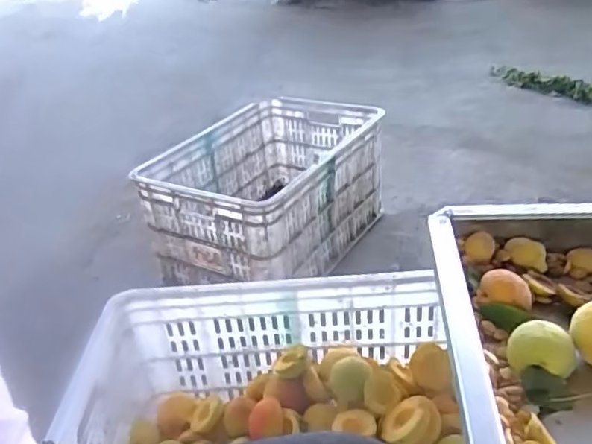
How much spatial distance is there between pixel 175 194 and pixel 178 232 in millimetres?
114

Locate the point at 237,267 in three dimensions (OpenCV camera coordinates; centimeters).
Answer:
(-11.8, 9.2, 114.9)

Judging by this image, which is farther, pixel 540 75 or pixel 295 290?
pixel 540 75

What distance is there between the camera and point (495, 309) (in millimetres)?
517

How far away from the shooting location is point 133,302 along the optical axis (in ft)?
2.71

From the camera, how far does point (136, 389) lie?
0.91 m

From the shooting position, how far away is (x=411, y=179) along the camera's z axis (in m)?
1.69

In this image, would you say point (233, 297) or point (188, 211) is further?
point (188, 211)

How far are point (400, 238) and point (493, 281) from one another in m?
0.91

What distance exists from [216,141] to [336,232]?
37.0cm

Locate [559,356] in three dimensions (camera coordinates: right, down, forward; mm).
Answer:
(206, 105, 446)

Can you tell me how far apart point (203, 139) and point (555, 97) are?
4.764 ft

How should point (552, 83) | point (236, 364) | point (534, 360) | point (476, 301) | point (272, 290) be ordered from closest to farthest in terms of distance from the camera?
1. point (534, 360)
2. point (476, 301)
3. point (272, 290)
4. point (236, 364)
5. point (552, 83)

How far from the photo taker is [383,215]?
1519 mm

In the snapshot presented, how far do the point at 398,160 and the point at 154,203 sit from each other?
888mm

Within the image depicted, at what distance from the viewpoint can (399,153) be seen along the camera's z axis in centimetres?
187.0

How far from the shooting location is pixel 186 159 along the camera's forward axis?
1344 millimetres

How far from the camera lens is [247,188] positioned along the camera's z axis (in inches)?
61.71

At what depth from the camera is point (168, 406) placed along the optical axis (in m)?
0.92

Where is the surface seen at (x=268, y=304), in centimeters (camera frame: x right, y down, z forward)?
(-4.1, 12.0, 83.6)

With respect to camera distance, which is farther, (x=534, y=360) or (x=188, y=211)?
(x=188, y=211)

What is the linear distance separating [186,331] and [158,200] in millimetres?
400

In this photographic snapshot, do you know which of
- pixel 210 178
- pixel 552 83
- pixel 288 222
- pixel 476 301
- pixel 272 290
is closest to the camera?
pixel 476 301
